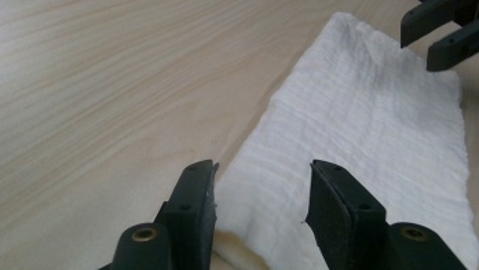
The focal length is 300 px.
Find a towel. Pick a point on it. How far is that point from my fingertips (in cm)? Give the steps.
Where the fingertips would meet: pixel (259, 185), depth ~ 11.4 cm
Towel: pixel (362, 113), depth ~ 22.7 cm
Ahead = object depth - fingertip depth = 22.7 - 11.4 = 11.3 cm
Right of the fingertips ~ 8.8 cm
Down from the fingertips ~ -4.7 cm
Total distance = sqrt(ahead**2 + right**2 + down**2) = sqrt(11.3**2 + 8.8**2 + (-4.7)**2) = 15.1 cm
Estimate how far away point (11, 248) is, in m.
0.115
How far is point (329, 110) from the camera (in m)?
0.214
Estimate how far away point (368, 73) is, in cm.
26.2
